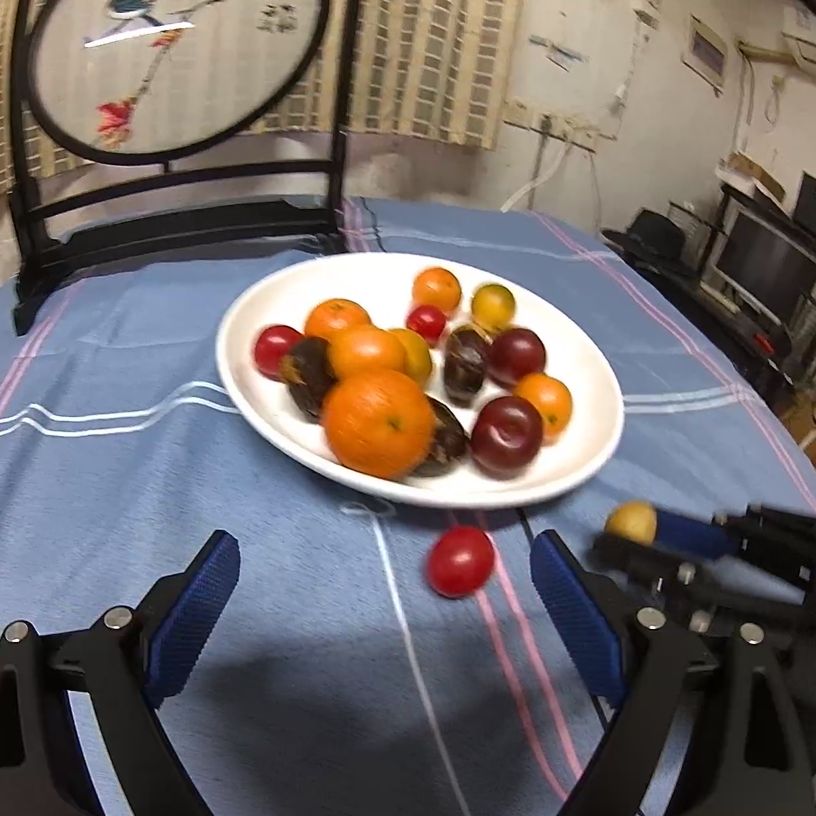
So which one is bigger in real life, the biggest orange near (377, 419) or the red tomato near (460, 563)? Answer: biggest orange
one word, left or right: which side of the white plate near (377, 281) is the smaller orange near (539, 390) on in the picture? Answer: right
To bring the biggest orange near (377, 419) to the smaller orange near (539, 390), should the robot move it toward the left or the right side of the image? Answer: right
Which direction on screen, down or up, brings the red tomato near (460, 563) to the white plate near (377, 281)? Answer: up
